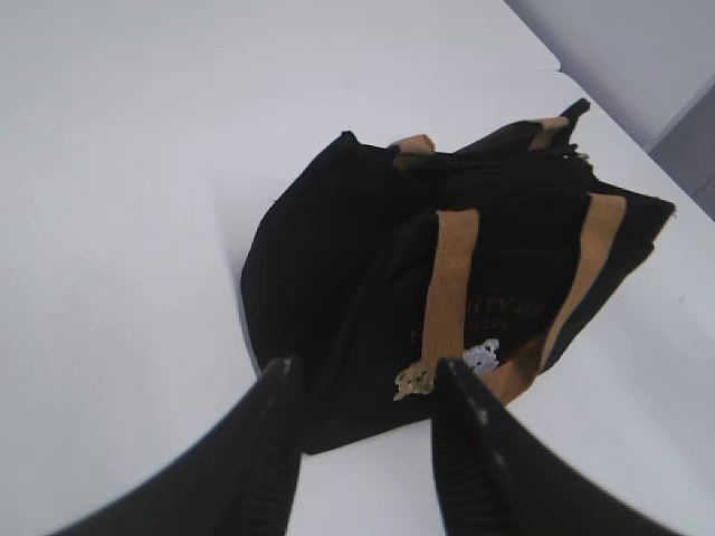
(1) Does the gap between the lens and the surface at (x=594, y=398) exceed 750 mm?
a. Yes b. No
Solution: b
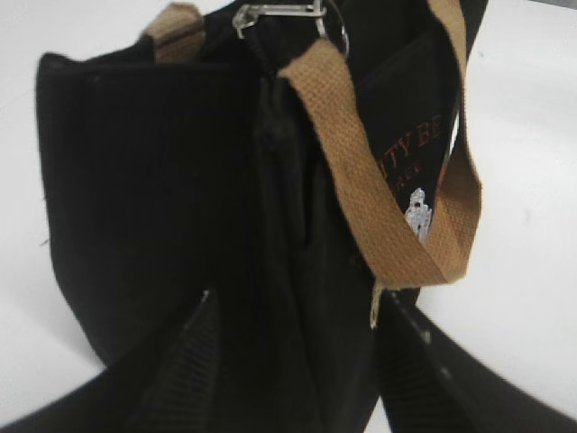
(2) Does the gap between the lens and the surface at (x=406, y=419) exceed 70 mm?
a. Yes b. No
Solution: a
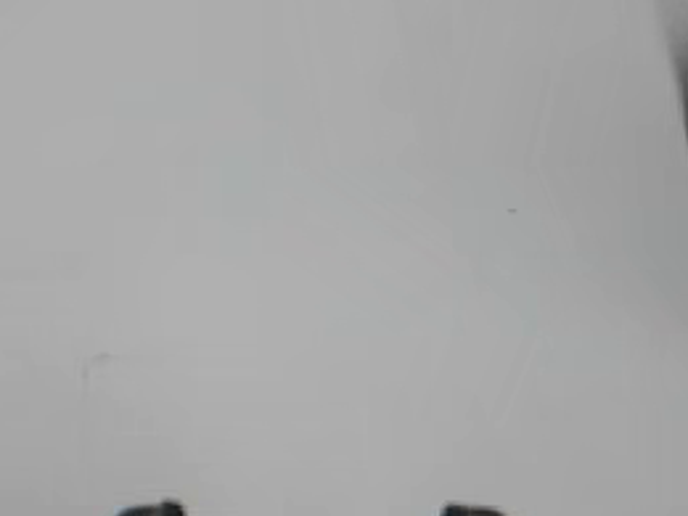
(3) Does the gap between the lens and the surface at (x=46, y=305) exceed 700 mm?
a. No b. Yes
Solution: a
